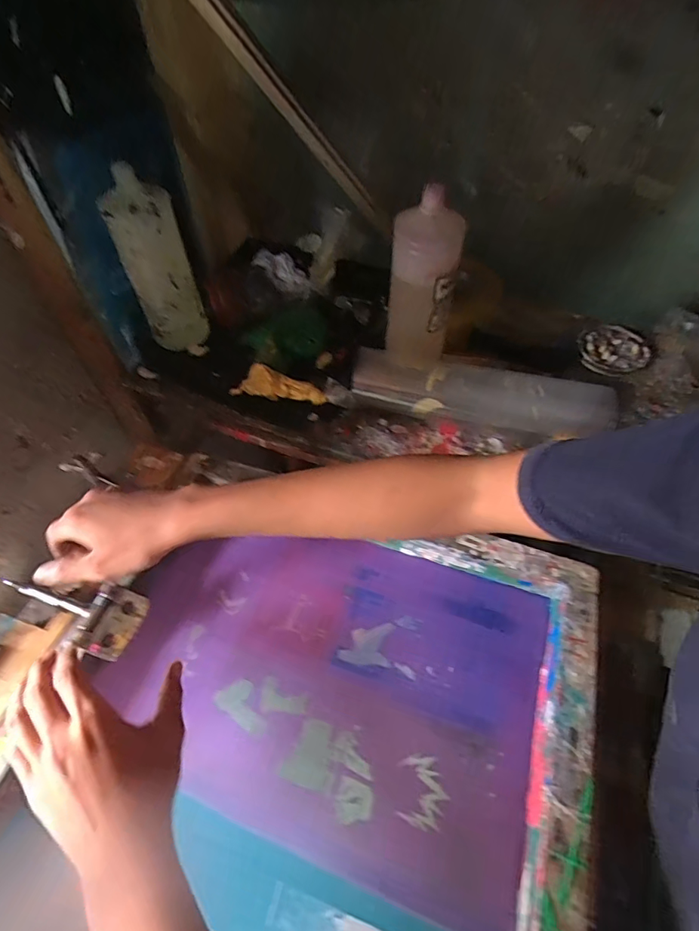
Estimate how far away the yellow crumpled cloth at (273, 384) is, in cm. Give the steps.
Opposite edges: (234, 388), (327, 402)
Real size ≈ 12.8 cm
Apparent size = √((327 − 234)² + (402 − 388)²) = 94 px
Focal length ≈ 460 px
Depth = focal length × real size / apparent size = 460 × 12.8 / 94 = 62.6 cm
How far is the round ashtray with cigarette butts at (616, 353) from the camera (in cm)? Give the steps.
Opposite edges: (578, 349), (654, 350)
Real size ≈ 11.2 cm
Apparent size = √((654 − 578)² + (350 − 349)²) = 76 px
Depth = focal length × real size / apparent size = 460 × 11.2 / 76 = 67.8 cm
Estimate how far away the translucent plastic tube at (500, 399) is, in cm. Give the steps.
Opposite edges: (353, 375), (617, 419)
Real size ≈ 34.2 cm
Apparent size = √((617 − 353)² + (419 − 375)²) = 268 px
Depth = focal length × real size / apparent size = 460 × 34.2 / 268 = 58.7 cm
